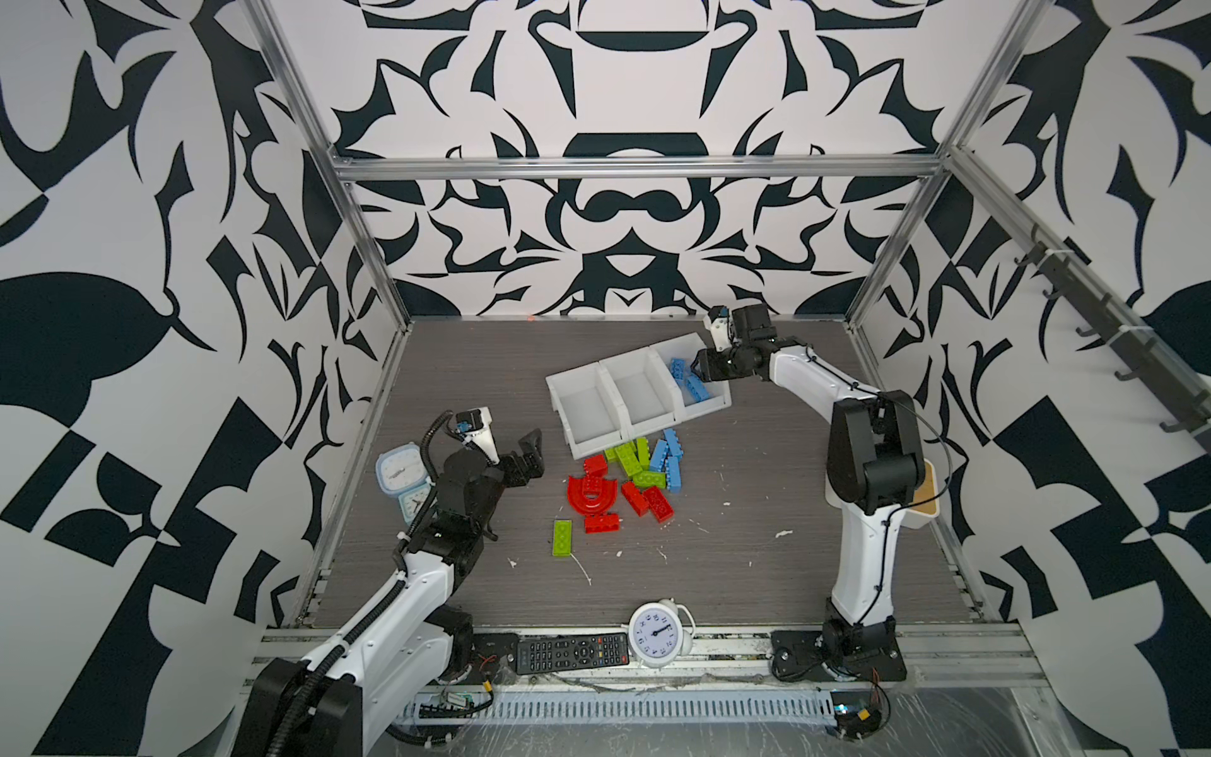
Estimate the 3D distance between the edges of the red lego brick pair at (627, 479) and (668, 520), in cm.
10.8
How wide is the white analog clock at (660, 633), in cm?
10.7
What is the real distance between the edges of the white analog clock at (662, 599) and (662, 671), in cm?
10.0
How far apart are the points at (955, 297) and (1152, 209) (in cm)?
33.9
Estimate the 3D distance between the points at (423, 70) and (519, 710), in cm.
105.1
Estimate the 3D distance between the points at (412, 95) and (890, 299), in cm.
112.7
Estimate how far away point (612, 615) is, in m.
0.801
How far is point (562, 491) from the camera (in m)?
0.941
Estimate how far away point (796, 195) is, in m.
1.029
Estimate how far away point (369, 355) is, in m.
1.146
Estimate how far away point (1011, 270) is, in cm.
80.6
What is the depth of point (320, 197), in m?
0.967
